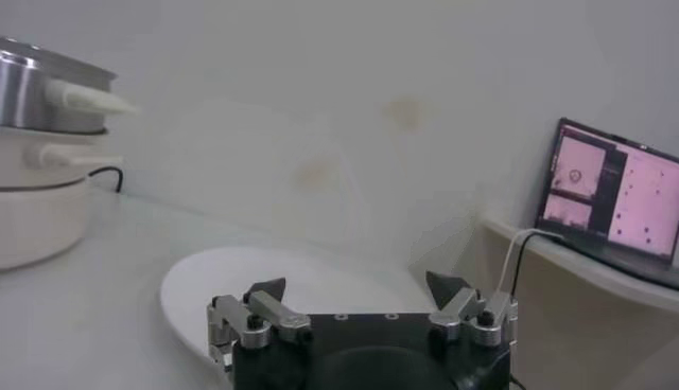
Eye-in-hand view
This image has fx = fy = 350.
Determine whether the point at (125, 298) or the point at (204, 201) is closer to the camera. point at (125, 298)
hey which is further back, the point at (384, 248) or the point at (153, 147) point at (384, 248)
Estimate the distance from the camera to the point at (630, 102). In centimetres, please. Leave out the unit. 80.0
Estimate the distance from the camera to the point at (441, 18). In centimetres, please. Leave out the unit. 70.4
Camera distance of the point at (291, 161) in centimetres? Leave out the unit. 72.6
Let me check the distance from the point at (630, 102) to the point at (153, 147). In centimetres, please. Leave out the unit. 104.6
